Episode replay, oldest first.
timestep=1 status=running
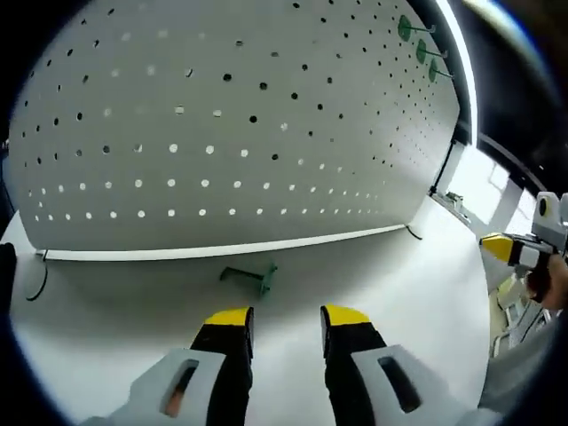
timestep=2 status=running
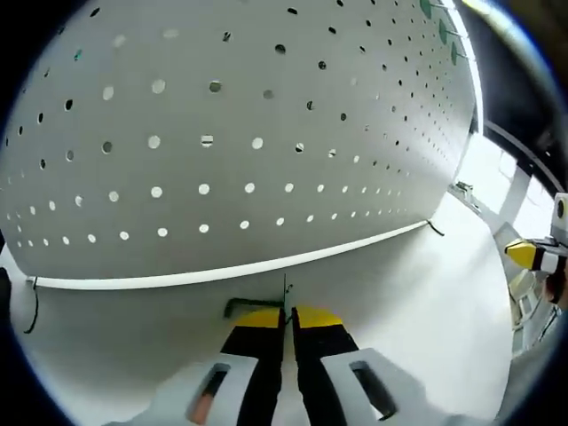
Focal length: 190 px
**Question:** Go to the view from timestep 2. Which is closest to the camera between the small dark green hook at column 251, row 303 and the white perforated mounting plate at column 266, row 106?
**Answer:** white perforated mounting plate

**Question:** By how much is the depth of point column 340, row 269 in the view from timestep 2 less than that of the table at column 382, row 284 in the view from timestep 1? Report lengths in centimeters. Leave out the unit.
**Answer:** 3.1

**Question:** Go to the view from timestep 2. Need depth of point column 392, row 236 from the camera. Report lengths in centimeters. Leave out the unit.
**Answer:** 25.8

